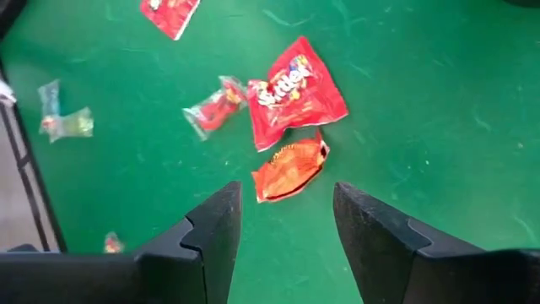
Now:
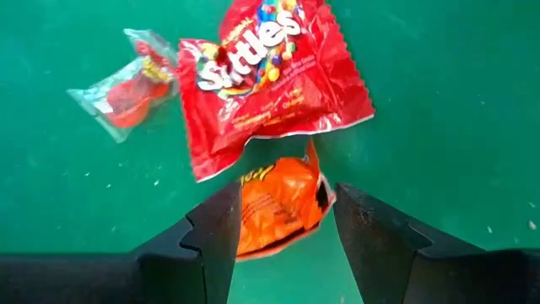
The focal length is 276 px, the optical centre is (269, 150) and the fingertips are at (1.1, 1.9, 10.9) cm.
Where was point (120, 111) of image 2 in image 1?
[209, 120]
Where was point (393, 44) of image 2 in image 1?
[356, 79]
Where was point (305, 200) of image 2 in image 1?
[315, 155]
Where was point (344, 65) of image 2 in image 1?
[332, 90]
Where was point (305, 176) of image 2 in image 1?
[315, 144]
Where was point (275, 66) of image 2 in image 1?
[298, 91]
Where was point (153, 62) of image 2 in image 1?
[232, 92]
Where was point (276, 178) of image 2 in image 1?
[300, 146]
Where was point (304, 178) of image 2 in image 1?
[314, 145]
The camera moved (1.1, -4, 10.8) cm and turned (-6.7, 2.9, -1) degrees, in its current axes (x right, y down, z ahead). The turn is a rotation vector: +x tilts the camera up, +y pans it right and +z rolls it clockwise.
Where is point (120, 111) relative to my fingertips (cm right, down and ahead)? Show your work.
In image 1: (209, 120)
Lens distortion: small
Corrected for the turn = (209, 120) rotated by (6.7, -2.9, 1) degrees = (194, 85)
Shift in x = 194 - 120 = 74 px
Pixels from centre = 194 - 269 = -75 px
Depth = (focal length * move right - pixels from centre * move ahead) / shift = (276 * 1.1 - (-75) * 10.8) / 74 = (303.6 - (-810)) / 74 = 1113.6 / 74 = 15.0 cm
Right of the camera = (x - centre x) * depth / focal length = (120 - 269) * 15.0 / 276 = -8.1 cm
Down from the camera = (y - centre y) * depth / focal length = (111 - 150) * 15.0 / 276 = -2.1 cm
From the fingertips = (right, down, depth) - fingertips = (-8.1, -2.1, 15.0) - (1.1, 1.9, 10.9) = (-9.2, -4.0, 4.1) cm
Between the fingers? no
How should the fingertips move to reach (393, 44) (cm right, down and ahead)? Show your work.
In image 1: (356, 79)
Lens distortion: small
Corrected for the turn = (356, 79) rotated by (6.7, -2.9, 1) degrees = (345, 46)
Shift in x = 345 - 393 = -48 px
Pixels from centre = 345 - 269 = 76 px
Depth = (focal length * move right - pixels from centre * move ahead) / shift = (276 * 1.1 - 76 * 10.8) / (-48) = (303.6 - 820.8) / (-48) = -517.2 / (-48) = 10.8 cm
Right of the camera = (x - centre x) * depth / focal length = (393 - 269) * 10.8 / 276 = 4.9 cm
Down from the camera = (y - centre y) * depth / focal length = (44 - 150) * 10.8 / 276 = -4.1 cm
From the fingertips = (right, down, depth) - fingertips = (4.9, -4.1, 10.8) - (1.1, 1.9, 10.9) = (3.8, -6.0, -0.1) cm
Between the fingers? no
